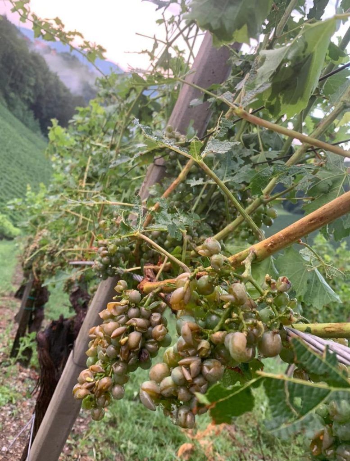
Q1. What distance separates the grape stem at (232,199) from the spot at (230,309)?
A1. 6.1 in

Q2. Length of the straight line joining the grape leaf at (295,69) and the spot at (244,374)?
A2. 11.5 in

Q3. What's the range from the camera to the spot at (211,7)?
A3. 17.4 in

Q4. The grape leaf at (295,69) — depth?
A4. 18.8 in

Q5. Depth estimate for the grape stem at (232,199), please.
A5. 20.0 in

